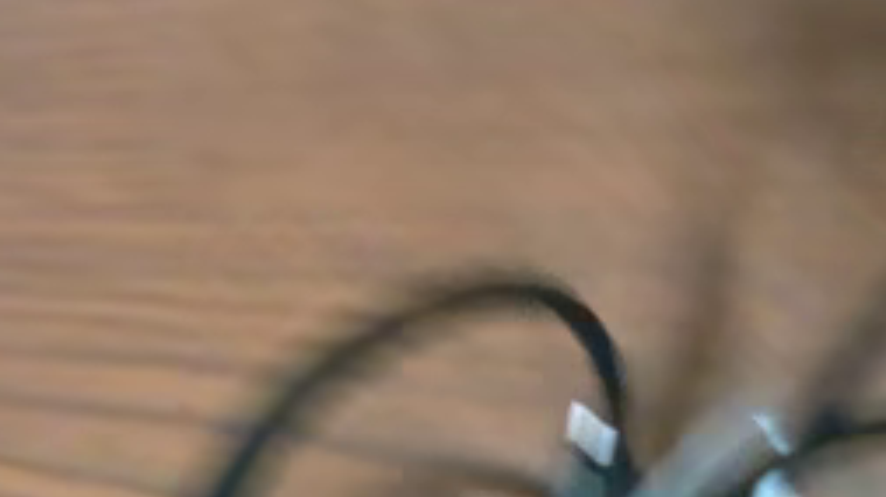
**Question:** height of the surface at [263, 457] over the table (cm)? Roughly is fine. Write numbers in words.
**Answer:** zero centimetres

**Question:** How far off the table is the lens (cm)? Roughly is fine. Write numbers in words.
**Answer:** twenty centimetres

